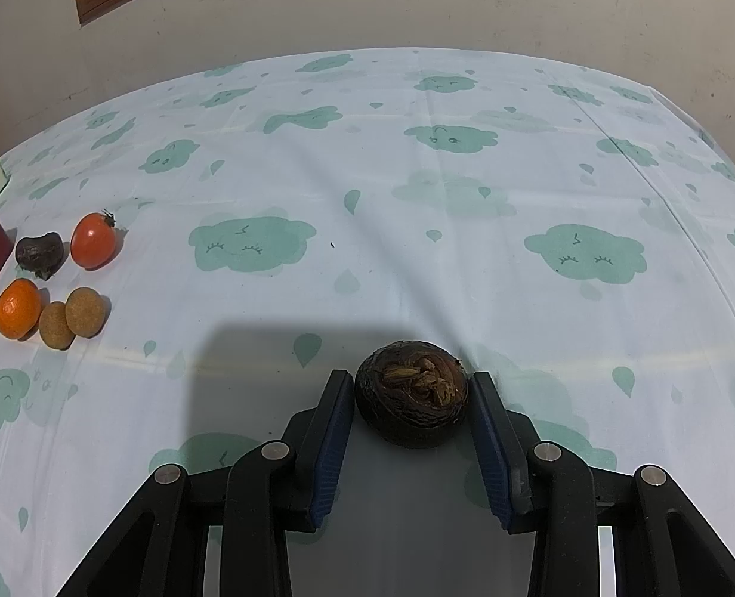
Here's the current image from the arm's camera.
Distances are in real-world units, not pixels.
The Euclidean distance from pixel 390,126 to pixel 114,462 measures 26.8 cm.
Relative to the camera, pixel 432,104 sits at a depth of 27.9 cm.
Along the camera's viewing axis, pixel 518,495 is 6.5 cm out.
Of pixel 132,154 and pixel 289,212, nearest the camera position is pixel 289,212.
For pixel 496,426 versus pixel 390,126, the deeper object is pixel 390,126.
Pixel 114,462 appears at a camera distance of 11.4 cm.
